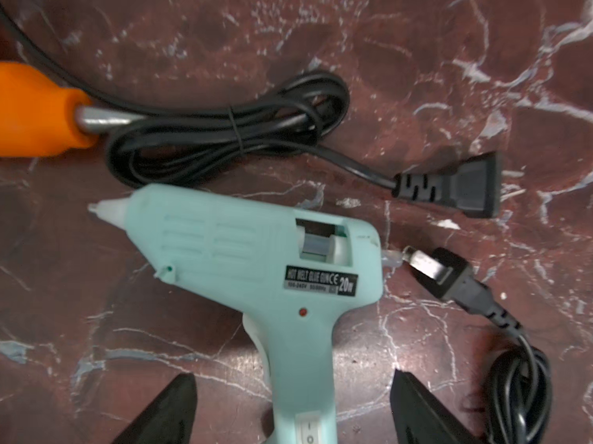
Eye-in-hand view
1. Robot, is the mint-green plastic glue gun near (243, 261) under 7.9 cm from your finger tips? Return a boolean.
true
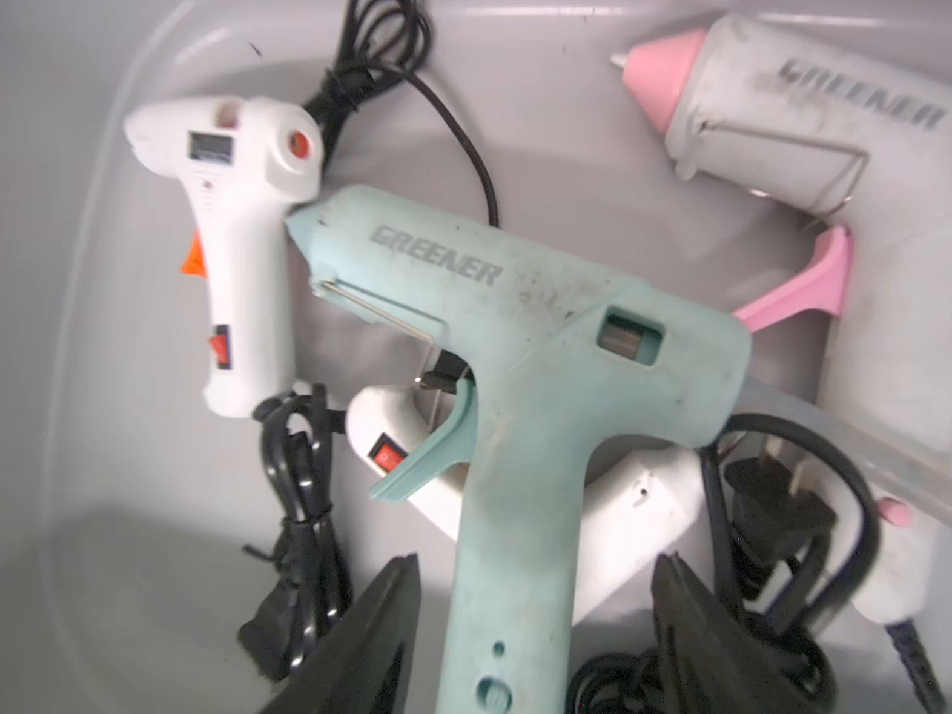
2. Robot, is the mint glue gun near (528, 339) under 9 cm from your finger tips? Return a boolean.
true
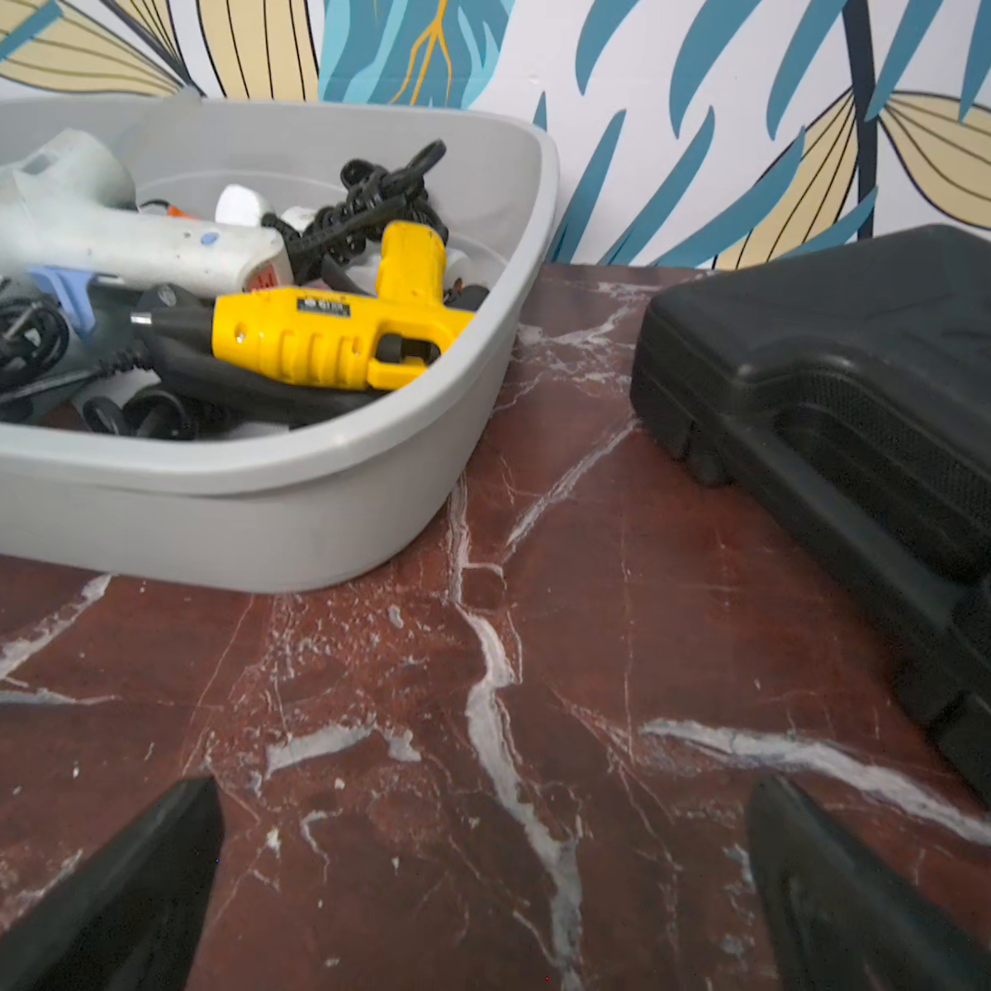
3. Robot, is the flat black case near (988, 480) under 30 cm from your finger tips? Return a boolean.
true
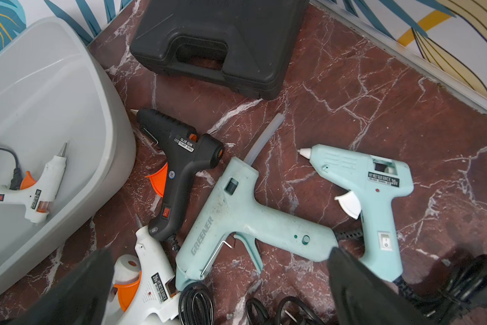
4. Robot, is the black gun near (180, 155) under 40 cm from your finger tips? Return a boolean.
true
